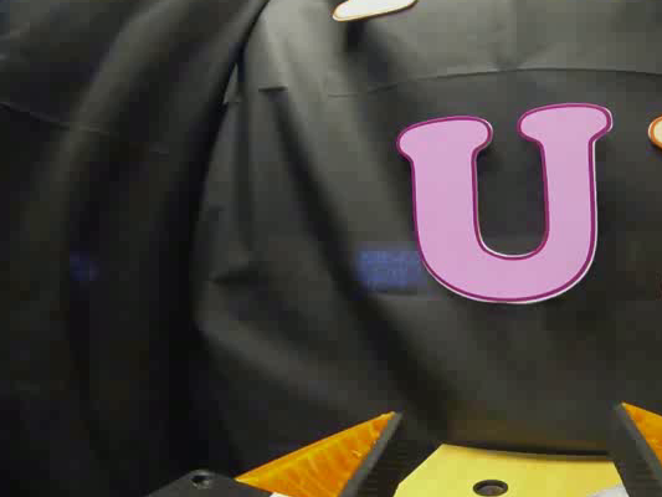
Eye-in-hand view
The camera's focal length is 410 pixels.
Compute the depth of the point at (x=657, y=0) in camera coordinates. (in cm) Maybe 40.5 centimetres.
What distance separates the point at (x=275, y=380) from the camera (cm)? That's 70.8 centimetres.
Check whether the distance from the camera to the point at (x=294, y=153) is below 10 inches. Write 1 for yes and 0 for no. 0
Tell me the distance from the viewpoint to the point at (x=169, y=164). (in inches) 26.1 inches or so.
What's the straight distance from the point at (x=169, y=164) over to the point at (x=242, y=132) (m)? Straight line: 0.174 metres.
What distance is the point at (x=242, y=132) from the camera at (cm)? 75.9 centimetres.
